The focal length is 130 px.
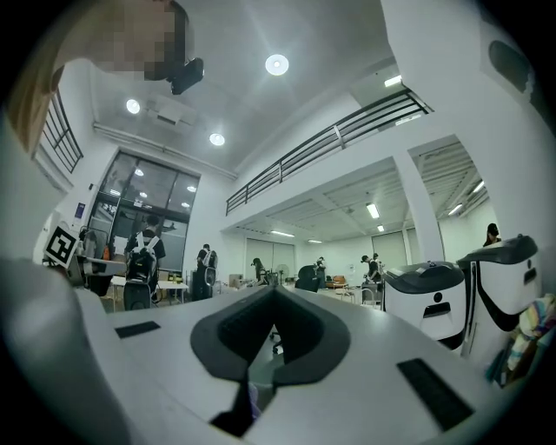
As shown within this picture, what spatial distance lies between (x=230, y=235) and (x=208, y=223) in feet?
3.671

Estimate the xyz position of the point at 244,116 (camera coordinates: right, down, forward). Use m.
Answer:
(-0.996, -3.445, 3.635)

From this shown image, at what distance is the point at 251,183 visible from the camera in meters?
4.618

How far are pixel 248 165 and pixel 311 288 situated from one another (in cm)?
532.1

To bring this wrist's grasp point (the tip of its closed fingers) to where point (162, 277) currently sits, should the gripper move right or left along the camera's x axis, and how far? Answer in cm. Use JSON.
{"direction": "left", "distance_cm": 395.9}

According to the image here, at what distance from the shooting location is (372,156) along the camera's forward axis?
154.4cm

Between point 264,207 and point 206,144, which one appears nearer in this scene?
point 264,207

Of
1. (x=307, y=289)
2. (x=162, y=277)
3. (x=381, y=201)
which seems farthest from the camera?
(x=162, y=277)

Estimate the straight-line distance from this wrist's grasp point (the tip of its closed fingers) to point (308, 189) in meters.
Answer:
2.424

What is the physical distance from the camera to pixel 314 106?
305.4cm

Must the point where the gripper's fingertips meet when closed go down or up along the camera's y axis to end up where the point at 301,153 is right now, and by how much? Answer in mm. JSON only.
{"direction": "up", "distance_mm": 1667}

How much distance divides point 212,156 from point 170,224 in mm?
3372

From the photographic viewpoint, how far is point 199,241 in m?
4.853

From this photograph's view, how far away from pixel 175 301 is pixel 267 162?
179.40 inches

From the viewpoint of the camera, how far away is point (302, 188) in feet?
8.087

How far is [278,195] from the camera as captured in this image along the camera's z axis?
297.6 centimetres

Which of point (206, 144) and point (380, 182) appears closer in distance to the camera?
point (380, 182)

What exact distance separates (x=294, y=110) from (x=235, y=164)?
3.452 meters

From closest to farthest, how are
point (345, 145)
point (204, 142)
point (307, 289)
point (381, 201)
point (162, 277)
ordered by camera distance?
point (307, 289), point (345, 145), point (381, 201), point (162, 277), point (204, 142)

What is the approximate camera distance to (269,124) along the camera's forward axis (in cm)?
388.4

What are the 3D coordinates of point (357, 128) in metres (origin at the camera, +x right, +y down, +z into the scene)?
(1.561, -1.762, 1.950)

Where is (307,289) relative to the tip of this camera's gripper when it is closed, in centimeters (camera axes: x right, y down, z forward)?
(41.7, 81.8, 143.8)

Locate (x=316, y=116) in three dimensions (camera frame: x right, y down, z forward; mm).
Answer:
(1154, -2885, 3000)

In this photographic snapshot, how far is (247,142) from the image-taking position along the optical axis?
4575mm

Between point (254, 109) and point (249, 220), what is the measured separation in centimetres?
356.5

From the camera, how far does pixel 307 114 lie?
332.6 centimetres

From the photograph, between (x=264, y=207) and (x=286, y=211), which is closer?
(x=264, y=207)
